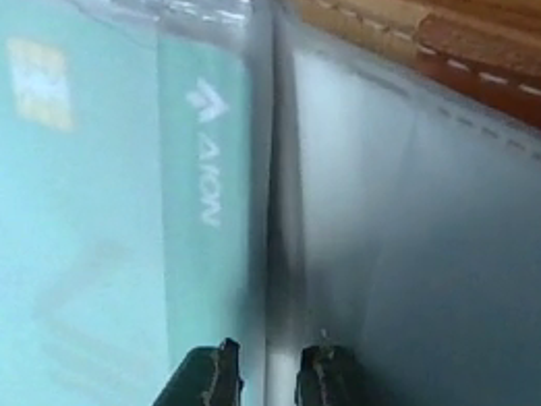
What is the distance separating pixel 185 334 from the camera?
0.340ft

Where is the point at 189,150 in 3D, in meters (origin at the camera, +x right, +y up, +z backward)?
(-0.009, 0.006, -0.087)

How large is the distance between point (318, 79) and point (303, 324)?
0.030 metres

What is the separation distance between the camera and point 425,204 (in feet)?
0.250

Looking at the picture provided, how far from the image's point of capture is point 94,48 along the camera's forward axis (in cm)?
8.7

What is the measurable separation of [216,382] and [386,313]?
1.8cm

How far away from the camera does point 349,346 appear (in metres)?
0.091

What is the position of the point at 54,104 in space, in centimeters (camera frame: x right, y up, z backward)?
(-2.5, 1.2, -9.5)

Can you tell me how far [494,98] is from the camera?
0.230ft

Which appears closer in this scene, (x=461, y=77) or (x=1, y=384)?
(x=461, y=77)

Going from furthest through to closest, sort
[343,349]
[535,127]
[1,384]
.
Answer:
1. [1,384]
2. [343,349]
3. [535,127]

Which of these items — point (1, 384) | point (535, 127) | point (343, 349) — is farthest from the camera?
point (1, 384)

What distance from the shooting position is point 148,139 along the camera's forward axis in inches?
3.52

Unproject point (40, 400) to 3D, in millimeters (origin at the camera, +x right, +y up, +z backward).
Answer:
(-37, -31, -134)

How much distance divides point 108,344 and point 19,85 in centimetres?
3.9

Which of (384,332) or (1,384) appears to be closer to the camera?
(384,332)

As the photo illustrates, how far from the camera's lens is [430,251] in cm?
7.8

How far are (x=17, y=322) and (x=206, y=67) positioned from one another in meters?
0.063

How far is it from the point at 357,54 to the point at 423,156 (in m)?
0.011

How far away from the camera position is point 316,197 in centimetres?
8.4

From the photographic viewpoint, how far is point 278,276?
0.305ft

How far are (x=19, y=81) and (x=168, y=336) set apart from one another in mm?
37

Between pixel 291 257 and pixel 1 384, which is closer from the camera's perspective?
pixel 291 257
